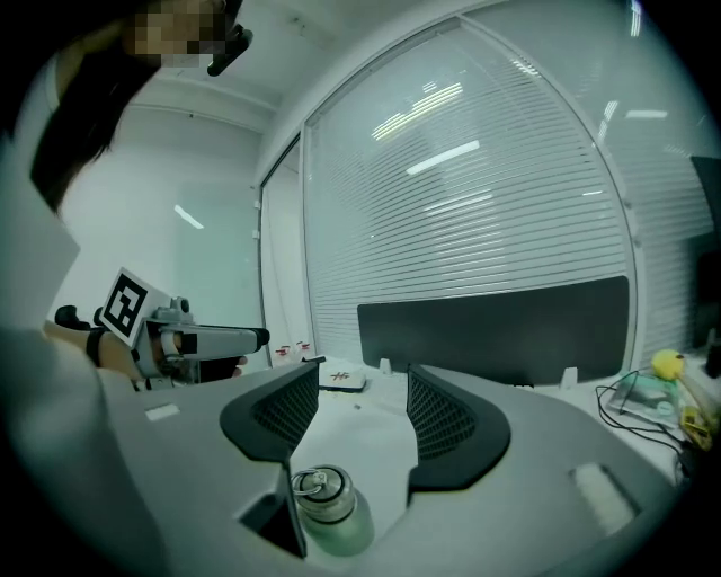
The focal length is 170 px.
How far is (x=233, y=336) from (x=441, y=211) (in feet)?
1.741

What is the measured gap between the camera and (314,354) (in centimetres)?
84.3

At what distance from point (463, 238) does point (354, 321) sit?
0.486 metres

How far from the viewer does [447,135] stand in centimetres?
39.7

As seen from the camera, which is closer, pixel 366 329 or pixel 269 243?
pixel 366 329

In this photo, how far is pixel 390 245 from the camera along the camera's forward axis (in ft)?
1.831

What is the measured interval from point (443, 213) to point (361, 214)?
0.315 metres

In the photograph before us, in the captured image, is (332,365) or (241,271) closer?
(332,365)

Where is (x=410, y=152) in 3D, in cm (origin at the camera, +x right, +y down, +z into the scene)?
(16.8, -44.2, 48.6)

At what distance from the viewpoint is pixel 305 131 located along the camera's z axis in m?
0.942

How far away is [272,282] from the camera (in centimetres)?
171.8

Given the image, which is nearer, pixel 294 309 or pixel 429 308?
pixel 429 308

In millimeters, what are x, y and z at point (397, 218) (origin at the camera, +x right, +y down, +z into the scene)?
(118, -212, 537)

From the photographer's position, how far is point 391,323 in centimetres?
52.1

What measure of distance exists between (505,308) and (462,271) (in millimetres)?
145

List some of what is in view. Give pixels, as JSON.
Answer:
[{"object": "ring", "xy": [313, 484]}]

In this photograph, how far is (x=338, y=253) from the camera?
0.723 m

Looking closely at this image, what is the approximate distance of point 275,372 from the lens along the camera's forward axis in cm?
7.2
